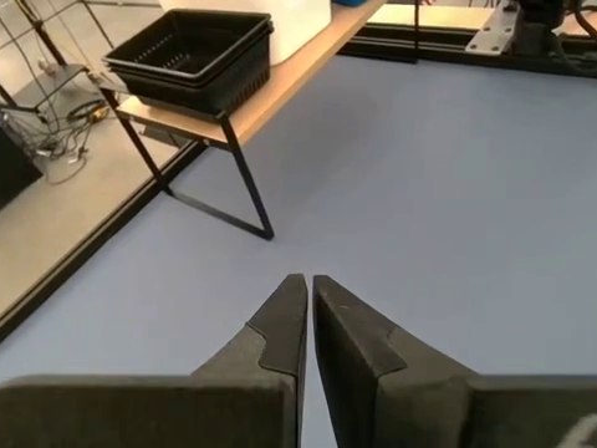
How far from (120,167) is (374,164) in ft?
6.652

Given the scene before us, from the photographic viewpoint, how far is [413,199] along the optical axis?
19.28 inches

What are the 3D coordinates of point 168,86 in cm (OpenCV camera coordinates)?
(-12.2, -12.9, 37.0)

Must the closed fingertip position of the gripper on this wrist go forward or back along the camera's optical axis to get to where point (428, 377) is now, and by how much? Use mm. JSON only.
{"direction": "back", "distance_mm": 52}

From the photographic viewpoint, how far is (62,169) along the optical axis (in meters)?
2.329

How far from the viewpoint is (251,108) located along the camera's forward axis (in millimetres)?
411

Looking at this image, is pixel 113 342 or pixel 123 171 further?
pixel 123 171

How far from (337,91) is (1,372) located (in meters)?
0.614

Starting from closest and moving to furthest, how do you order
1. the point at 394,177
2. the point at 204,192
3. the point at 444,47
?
the point at 394,177
the point at 204,192
the point at 444,47

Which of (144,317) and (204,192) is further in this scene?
(204,192)

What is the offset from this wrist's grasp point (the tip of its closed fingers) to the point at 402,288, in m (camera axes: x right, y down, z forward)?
(0.102, 0.045, 0.307)

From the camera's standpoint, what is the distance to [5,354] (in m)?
0.462

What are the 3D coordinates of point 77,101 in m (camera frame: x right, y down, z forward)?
(-1.639, -0.910, 2.870)

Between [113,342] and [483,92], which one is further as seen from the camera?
[483,92]

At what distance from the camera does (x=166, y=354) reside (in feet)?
1.375

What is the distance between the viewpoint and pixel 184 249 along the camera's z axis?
51.2cm

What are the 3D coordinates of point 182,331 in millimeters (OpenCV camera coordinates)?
(-128, 118, 434)

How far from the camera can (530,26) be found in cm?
57.1

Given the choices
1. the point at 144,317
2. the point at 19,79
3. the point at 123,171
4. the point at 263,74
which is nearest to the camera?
the point at 263,74

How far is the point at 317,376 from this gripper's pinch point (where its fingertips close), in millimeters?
291

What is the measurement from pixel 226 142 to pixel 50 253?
1.876 meters

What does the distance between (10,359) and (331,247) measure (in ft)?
1.334

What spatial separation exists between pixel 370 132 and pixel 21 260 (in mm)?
1972

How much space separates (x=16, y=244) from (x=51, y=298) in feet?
6.048

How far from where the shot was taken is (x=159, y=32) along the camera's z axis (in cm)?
44.8

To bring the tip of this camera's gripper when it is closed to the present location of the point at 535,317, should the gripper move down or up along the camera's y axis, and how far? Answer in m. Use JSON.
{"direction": "down", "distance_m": 0.064}

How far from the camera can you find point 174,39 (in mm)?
464
